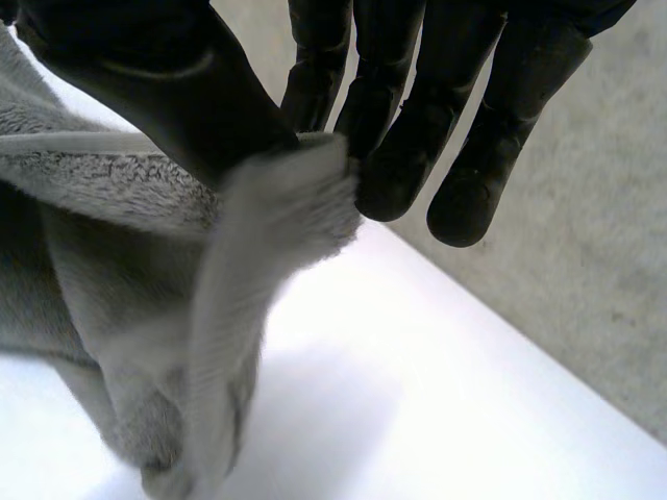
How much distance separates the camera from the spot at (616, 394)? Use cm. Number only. 57.5
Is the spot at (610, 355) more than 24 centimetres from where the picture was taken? yes
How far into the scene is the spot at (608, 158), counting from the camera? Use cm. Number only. 53.6
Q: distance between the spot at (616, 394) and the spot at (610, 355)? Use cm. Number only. 5.7
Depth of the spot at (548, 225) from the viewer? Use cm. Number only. 58.6
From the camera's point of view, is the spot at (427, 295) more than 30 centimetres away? yes
